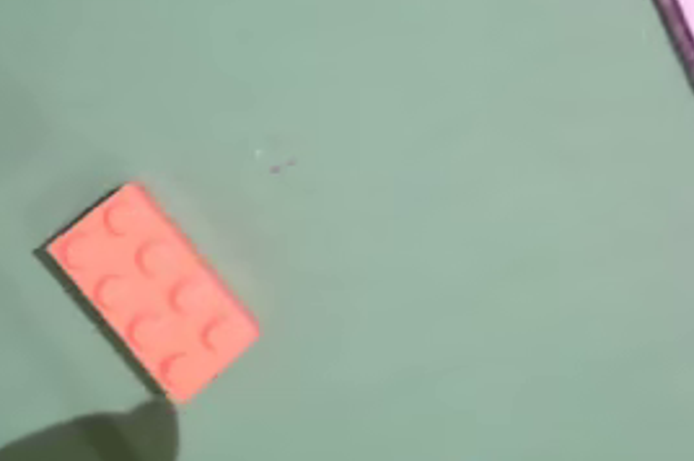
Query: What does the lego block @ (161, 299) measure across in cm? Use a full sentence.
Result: The true width of the lego block @ (161, 299) is 1.9 centimetres.
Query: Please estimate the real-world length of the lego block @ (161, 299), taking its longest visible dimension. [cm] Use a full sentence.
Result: The true length of the lego block @ (161, 299), not its pixel size, is 3.5 centimetres.
